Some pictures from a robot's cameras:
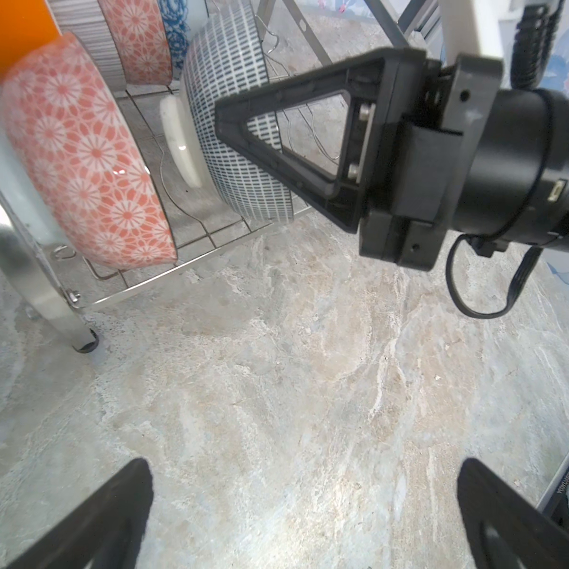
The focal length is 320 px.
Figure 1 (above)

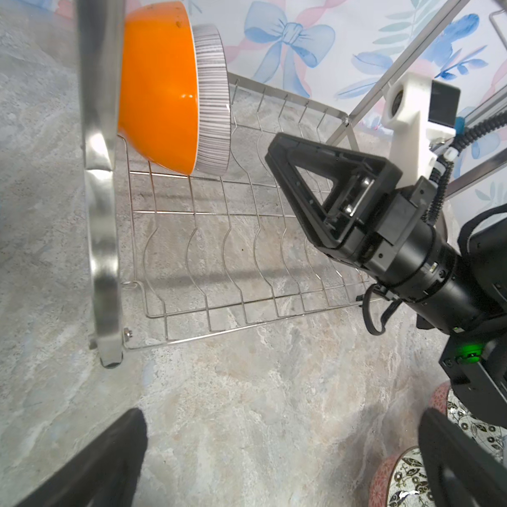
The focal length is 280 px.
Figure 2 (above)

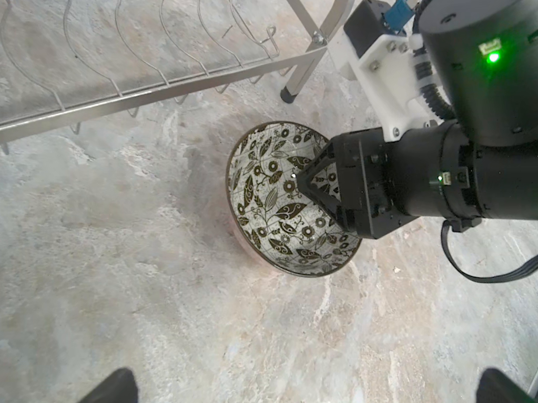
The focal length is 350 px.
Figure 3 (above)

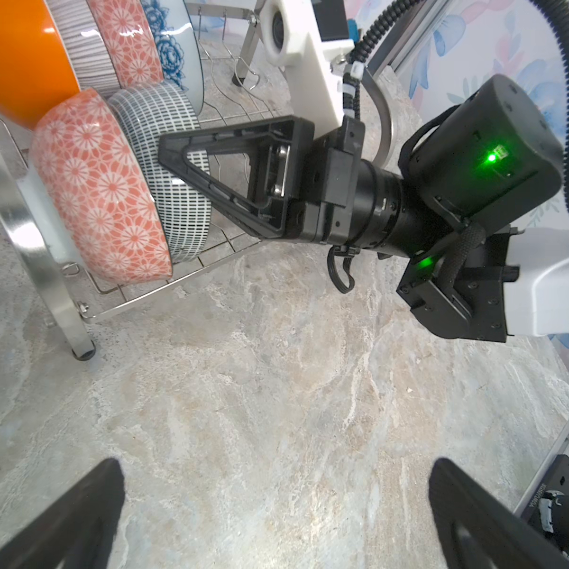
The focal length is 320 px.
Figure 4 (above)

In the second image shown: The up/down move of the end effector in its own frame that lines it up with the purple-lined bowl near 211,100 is 9 cm up.
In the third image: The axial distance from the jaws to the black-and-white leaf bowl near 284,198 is 21 cm.
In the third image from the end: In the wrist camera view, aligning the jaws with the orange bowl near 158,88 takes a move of 8 cm to the left and 10 cm up.
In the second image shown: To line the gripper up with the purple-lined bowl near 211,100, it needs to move 5 cm to the left.
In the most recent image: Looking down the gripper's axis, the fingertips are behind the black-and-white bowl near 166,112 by 15 cm.
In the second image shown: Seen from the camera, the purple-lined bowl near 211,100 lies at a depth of 21 cm.
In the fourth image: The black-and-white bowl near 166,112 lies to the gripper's left.
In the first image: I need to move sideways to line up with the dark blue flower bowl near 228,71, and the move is 3 cm to the left.
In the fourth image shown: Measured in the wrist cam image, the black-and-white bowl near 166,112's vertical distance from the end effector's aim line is 9 cm up.
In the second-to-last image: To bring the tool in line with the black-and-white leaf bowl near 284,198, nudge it left.
